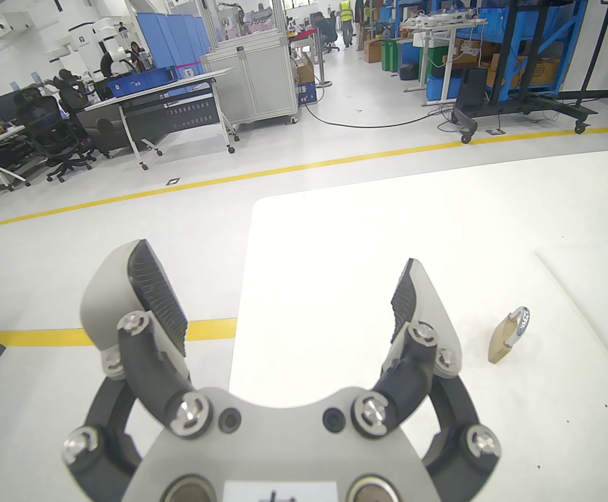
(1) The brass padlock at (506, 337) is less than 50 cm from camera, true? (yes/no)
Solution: yes
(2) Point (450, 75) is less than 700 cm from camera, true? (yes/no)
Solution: yes
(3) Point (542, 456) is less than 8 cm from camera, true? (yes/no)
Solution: no
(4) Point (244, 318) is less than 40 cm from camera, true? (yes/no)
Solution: yes
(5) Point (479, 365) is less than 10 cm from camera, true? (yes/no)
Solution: no
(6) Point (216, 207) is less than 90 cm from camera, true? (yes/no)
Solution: no
